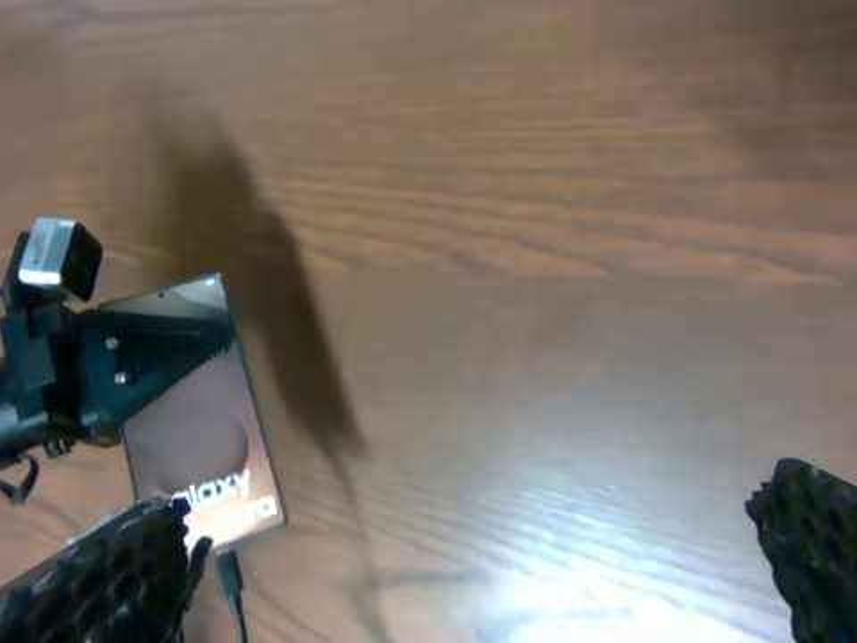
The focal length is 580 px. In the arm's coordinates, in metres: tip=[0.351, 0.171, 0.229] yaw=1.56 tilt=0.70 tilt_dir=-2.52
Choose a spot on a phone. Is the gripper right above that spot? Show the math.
Phone: at (197, 449)
Going straight down, the gripper lands at: (652, 433)
Error right in the picture ~ -0.251 m
Error up in the picture ~ -0.015 m
Picture right, in the arm's axes = (cos(yaw), sin(yaw)) = (cos(1.56), sin(1.56)) = (0.011, 1.000)
Picture up, in the arm's axes = (-sin(yaw), cos(yaw)) = (-1.000, 0.011)
Move = error right * picture right + error up * picture up = -0.251 * (0.011, 1.000) + (-0.015) * (-1.000, 0.011) = (0.012, -0.251) m
Target = tip + move = (0.351, 0.171) + (0.012, -0.251) = (0.363, -0.080) m
Length of the move = sqrt(0.012**2 + (-0.251)**2) = 0.251 m
Lined up (within 0.02 m)? 0.251 >= 0.02, so no
